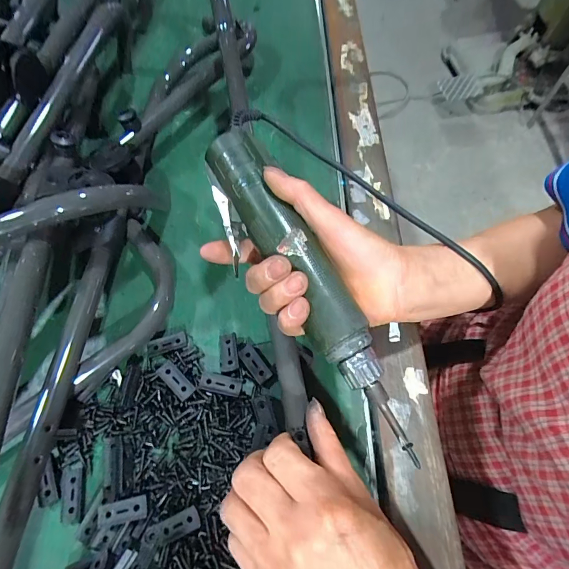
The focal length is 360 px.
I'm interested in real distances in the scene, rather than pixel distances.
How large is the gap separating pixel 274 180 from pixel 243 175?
0.089 feet

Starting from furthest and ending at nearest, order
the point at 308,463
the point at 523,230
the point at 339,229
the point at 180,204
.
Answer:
the point at 180,204, the point at 523,230, the point at 339,229, the point at 308,463

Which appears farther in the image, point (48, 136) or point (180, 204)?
point (180, 204)

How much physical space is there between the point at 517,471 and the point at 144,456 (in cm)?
29.6

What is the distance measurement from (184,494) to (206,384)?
0.080 metres

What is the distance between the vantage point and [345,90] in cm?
45.4

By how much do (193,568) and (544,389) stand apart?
271 millimetres

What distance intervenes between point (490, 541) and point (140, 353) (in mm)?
361

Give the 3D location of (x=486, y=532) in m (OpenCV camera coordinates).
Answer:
(0.184, 0.226, 0.326)

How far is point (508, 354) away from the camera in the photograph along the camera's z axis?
29.1 centimetres

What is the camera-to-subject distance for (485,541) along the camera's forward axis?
13.01 inches

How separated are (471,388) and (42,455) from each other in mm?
369

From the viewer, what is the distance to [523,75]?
1.708 metres

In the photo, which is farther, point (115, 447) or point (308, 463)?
point (115, 447)

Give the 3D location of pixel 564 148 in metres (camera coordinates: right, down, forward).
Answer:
(1.324, -0.642, 1.694)

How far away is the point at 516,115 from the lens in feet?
5.784

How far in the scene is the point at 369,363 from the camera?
0.228 m

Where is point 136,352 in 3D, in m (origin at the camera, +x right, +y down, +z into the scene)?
(-0.132, 0.061, 0.319)

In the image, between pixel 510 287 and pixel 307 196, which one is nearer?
pixel 307 196

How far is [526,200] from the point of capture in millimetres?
1501

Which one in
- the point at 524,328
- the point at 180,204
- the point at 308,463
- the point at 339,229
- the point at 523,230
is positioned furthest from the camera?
the point at 180,204

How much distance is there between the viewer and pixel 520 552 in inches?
12.18

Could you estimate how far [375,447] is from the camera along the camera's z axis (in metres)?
0.290
